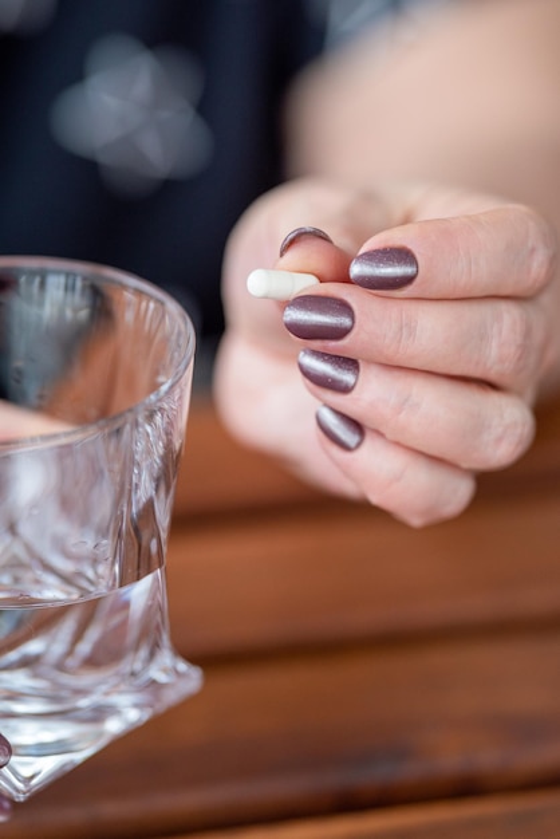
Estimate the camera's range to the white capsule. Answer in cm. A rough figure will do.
29 centimetres.
